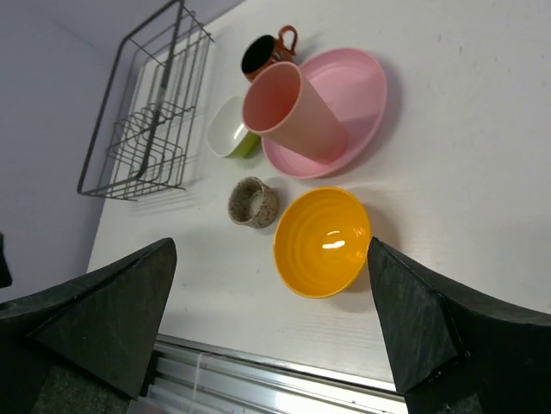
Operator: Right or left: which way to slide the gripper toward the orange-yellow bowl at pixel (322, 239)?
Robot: right
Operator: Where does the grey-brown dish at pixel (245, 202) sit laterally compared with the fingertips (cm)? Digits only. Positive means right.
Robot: -5.3
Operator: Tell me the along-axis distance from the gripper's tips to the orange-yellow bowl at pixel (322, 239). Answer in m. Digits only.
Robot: 0.157
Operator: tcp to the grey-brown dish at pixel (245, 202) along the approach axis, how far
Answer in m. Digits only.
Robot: 0.258
